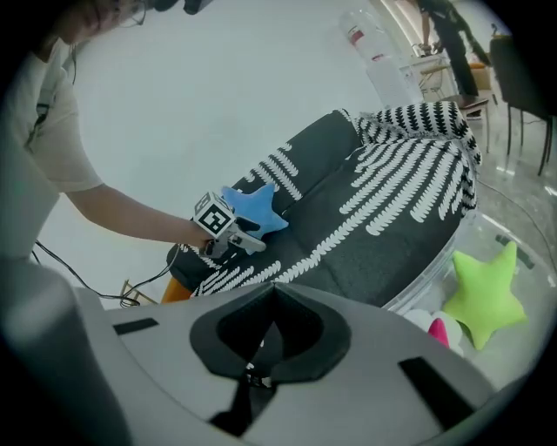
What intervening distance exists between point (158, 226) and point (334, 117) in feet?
3.319

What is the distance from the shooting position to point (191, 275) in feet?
2.488

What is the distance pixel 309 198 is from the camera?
67.1 cm

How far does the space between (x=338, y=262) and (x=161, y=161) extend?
0.971m

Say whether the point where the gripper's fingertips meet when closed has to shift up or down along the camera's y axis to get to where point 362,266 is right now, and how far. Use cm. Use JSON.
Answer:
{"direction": "down", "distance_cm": 6.4}

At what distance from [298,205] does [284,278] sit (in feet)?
1.350

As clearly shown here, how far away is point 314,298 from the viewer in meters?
0.077

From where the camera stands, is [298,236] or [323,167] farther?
[323,167]

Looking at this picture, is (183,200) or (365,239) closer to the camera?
(365,239)

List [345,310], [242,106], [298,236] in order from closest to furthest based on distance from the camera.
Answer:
[345,310] < [298,236] < [242,106]

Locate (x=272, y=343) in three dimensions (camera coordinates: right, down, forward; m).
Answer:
(-0.005, 0.329, 0.281)

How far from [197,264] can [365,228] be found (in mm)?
895

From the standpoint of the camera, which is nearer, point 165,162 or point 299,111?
point 165,162

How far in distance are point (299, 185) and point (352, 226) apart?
0.411m

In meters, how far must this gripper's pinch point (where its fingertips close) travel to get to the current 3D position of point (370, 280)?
0.300

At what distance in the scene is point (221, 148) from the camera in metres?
0.653

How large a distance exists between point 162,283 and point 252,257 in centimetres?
94.0

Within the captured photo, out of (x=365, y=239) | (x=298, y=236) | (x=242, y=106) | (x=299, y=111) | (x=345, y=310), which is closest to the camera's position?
(x=345, y=310)

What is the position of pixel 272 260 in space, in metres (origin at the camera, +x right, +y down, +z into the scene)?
(-0.008, 0.156, 0.504)

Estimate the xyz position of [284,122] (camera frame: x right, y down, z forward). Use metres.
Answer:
(0.055, -0.577, 0.675)

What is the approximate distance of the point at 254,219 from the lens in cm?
58.3

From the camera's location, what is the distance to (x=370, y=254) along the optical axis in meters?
0.294

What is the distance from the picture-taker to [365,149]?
25.32 inches

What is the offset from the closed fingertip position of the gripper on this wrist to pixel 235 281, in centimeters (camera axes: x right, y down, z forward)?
(-16.9, 22.0, 44.4)

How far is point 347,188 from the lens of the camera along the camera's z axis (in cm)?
50.9

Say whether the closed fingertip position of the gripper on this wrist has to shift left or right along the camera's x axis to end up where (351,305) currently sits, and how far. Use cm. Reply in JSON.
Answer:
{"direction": "right", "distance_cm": 5.3}

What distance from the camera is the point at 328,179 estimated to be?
2.196 feet
